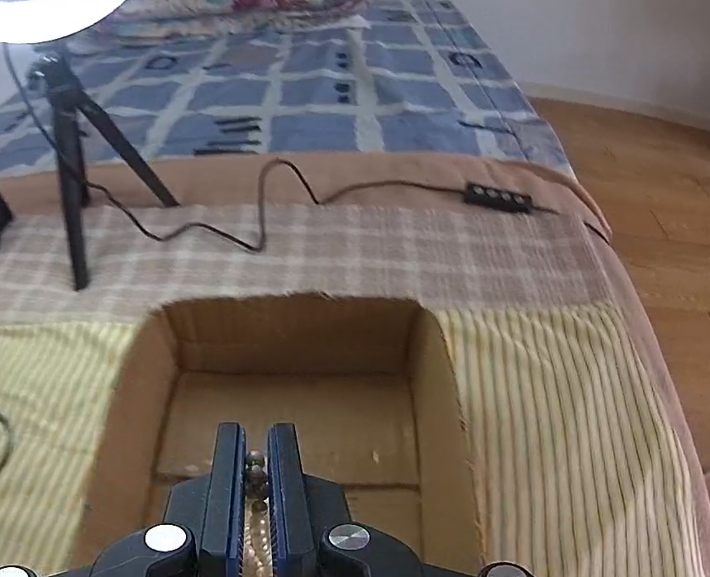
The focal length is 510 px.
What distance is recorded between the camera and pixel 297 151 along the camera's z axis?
54.8 cm

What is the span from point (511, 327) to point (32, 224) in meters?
0.473

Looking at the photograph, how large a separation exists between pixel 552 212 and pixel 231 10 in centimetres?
83.8

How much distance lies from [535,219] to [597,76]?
1.390 meters

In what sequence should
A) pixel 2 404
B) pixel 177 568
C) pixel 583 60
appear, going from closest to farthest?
1. pixel 177 568
2. pixel 2 404
3. pixel 583 60

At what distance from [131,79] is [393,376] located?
771 millimetres

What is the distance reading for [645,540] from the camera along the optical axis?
0.799ft

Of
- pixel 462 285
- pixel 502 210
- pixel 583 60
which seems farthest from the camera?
pixel 583 60

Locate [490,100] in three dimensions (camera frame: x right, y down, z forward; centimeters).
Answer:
(22.0, -28.9, 73.9)

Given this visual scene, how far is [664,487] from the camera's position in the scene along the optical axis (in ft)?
0.870

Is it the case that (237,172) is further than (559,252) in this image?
Yes

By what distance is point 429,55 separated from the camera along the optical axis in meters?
0.896

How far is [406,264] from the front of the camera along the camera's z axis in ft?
1.364

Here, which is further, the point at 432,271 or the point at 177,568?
the point at 432,271

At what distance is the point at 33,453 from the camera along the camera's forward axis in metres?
0.271

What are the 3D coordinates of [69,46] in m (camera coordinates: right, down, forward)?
(-0.635, -0.581, 0.954)

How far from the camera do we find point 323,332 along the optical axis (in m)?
0.306

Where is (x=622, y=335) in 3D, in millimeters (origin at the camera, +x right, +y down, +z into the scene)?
(207, 33, 350)

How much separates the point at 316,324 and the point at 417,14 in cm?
113.3

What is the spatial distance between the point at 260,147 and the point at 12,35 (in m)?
0.335

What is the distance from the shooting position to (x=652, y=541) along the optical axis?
0.243m

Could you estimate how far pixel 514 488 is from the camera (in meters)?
0.273
